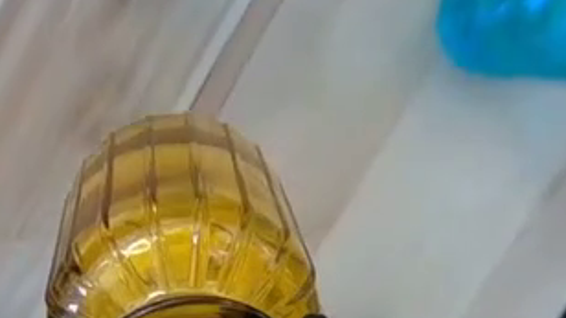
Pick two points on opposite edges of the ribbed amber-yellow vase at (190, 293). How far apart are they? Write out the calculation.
Physical span ≈ 4.5 cm
Edges: (54, 264), (302, 317)
Span in the image = √((302 − 54)² + (317 − 264)²) = 254 px
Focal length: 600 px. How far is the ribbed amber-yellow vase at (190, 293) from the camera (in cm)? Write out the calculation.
Distance from the camera = focal length × physical span / span in the image = 600 × 4.5 / 254 = 10.6 cm
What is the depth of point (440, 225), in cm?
29.7
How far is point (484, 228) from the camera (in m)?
0.30
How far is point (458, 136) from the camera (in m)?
0.29
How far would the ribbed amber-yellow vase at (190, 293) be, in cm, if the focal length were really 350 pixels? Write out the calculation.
Distance from the camera = focal length × physical span / span in the image = 350 × 4.5 / 254 = 6.2 cm
